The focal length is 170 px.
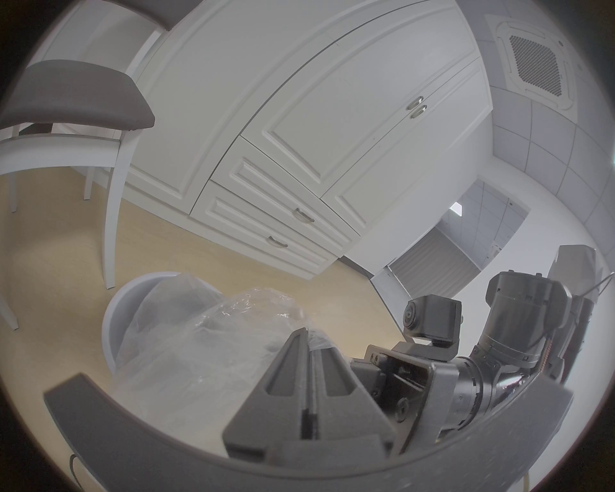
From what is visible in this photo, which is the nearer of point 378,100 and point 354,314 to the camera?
point 378,100

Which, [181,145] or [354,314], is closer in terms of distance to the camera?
[181,145]

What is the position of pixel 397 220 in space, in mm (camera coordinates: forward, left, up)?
(1804, -1068, 312)

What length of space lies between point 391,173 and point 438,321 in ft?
2.605

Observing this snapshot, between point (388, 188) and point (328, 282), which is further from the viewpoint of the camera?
point (328, 282)

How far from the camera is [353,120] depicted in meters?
0.503

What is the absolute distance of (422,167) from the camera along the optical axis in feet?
2.354

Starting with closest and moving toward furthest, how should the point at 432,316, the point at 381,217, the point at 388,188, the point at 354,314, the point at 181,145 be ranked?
1. the point at 432,316
2. the point at 181,145
3. the point at 388,188
4. the point at 381,217
5. the point at 354,314

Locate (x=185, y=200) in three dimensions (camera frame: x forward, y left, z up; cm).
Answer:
(52.4, 45.8, 17.3)

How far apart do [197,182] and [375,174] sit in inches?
28.57

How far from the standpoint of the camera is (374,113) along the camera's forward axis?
1.627ft

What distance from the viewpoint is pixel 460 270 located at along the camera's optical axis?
4696mm

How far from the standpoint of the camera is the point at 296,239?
2.660 ft

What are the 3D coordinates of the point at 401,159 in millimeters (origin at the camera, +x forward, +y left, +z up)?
(660, -442, 411)

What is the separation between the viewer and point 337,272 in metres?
1.645

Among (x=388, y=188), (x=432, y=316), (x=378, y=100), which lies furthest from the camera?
(x=388, y=188)

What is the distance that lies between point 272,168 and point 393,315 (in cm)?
237.2

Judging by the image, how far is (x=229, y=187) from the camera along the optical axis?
1.802 feet

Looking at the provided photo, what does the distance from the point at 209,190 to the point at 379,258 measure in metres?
2.196

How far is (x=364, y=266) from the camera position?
7.377 ft

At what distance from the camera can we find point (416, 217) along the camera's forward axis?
1872 mm

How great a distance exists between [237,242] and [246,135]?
1.504 ft

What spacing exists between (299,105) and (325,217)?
470mm
